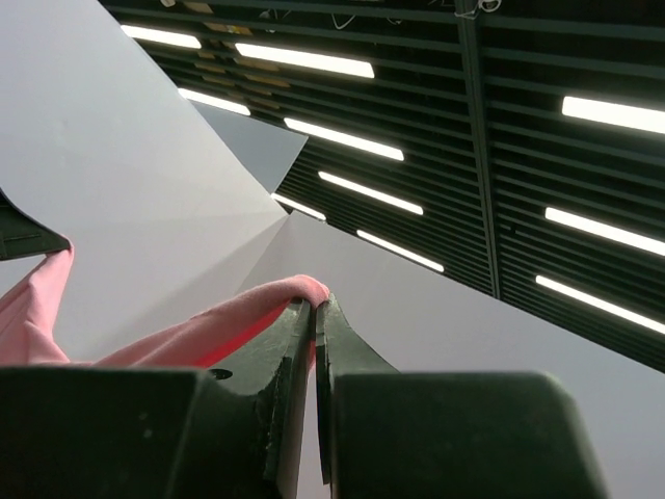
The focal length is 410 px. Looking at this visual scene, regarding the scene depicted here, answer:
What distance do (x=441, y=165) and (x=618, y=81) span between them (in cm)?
135.6

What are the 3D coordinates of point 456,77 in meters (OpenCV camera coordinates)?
(0.703, -1.012, 2.296)

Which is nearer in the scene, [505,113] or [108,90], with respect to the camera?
[108,90]

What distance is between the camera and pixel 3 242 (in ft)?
1.52

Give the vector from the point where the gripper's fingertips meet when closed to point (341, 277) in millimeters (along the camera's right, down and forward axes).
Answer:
(31, 45, 1037)

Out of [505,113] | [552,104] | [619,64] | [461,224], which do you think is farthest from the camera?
[461,224]

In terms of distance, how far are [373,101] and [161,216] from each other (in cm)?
223.4

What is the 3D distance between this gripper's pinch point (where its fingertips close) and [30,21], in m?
0.89

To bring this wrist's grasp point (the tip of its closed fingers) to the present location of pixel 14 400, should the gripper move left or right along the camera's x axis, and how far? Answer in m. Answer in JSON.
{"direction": "left", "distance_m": 0.019}

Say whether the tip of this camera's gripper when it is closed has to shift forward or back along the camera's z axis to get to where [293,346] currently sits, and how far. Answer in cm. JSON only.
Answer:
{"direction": "back", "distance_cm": 5.6}

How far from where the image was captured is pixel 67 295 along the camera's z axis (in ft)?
2.94

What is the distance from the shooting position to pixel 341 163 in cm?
388.2

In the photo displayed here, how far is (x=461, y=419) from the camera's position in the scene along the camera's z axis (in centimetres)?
3.1

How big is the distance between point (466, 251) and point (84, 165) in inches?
141.65

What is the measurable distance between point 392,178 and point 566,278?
170.6cm

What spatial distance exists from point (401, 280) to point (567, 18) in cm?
150.1

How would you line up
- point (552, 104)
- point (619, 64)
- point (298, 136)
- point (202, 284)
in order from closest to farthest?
point (202, 284), point (298, 136), point (619, 64), point (552, 104)

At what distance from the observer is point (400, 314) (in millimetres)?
1071

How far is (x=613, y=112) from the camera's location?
1927 mm

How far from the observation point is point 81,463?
2.9 cm

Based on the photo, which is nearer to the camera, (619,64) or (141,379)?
(141,379)

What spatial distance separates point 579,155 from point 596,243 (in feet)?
2.76

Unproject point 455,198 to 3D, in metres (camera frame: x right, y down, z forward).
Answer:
(1.017, -0.477, 3.366)

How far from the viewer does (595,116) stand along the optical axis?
6.519 feet

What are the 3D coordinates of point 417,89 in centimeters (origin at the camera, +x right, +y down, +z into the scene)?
(52.3, -102.7, 251.1)

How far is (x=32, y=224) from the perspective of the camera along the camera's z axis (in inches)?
19.48

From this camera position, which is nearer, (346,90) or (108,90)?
(108,90)
